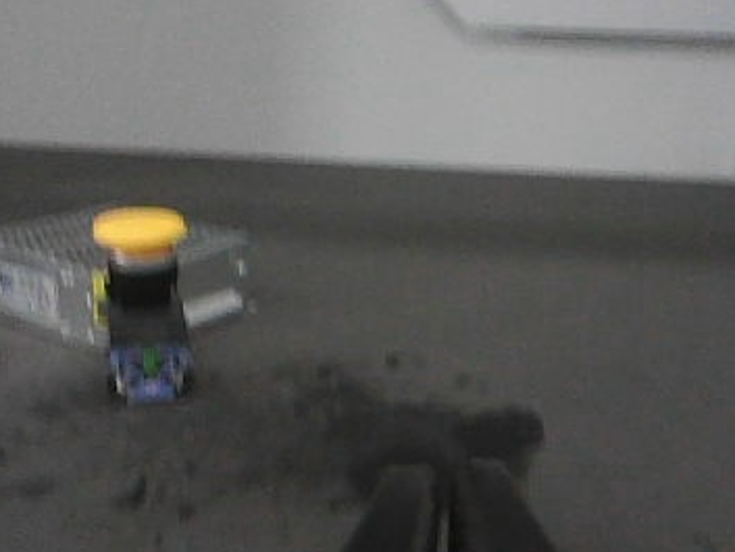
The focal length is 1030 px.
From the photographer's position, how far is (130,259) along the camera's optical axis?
17.48 inches

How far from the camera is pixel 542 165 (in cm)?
99.4

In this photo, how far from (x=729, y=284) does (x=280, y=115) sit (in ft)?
1.68

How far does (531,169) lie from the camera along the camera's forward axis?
39.16 inches

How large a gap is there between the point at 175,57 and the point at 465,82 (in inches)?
10.99

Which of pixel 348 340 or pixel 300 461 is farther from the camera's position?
pixel 348 340

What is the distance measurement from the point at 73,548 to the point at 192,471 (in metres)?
0.06

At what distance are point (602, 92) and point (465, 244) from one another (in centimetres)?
32.0

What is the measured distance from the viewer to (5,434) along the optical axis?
43.3 cm

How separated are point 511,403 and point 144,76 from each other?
668 mm

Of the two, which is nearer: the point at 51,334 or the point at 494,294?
the point at 51,334

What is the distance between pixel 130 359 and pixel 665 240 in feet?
1.44

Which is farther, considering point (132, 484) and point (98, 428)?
point (98, 428)

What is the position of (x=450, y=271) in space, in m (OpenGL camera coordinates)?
(0.054, 0.003, -0.667)

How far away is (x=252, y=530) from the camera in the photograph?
36.1cm

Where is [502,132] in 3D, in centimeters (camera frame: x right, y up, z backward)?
(13.1, 13.9, -98.9)

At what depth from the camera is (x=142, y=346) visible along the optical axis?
457 mm

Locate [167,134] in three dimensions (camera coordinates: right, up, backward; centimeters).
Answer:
(-19.6, 14.0, -103.5)

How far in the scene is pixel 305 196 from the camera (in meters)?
0.86

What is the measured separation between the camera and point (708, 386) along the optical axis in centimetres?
48.6

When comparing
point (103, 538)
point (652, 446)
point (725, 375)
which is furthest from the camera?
point (725, 375)

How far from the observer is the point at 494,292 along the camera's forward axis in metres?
0.62

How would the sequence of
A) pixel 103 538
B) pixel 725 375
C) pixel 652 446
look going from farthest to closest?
1. pixel 725 375
2. pixel 652 446
3. pixel 103 538
